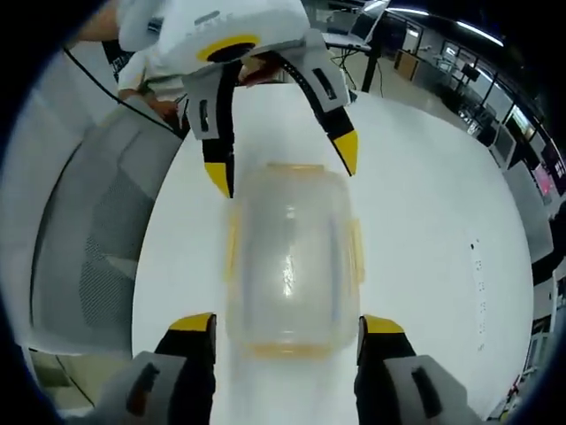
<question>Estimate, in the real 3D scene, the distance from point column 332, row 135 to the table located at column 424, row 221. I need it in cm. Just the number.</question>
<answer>23.4</answer>
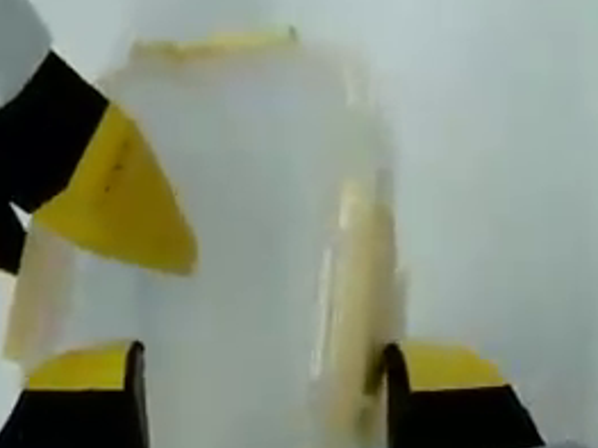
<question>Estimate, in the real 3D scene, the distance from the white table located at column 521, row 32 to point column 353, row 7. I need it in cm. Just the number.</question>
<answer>8.8</answer>
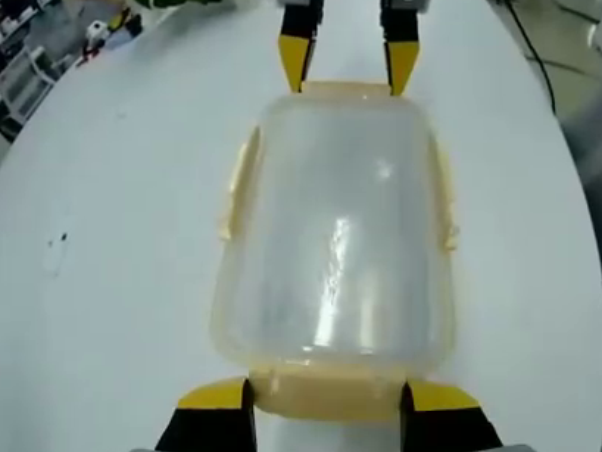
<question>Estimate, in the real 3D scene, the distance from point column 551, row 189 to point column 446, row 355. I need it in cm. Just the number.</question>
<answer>18.8</answer>
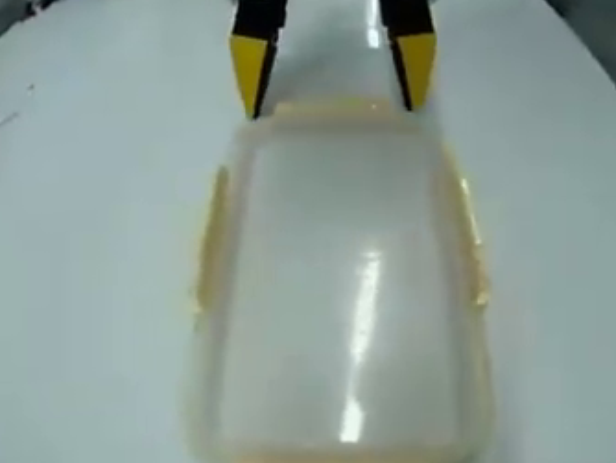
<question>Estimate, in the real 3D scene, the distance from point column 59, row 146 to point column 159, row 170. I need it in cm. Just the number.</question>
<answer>12.3</answer>
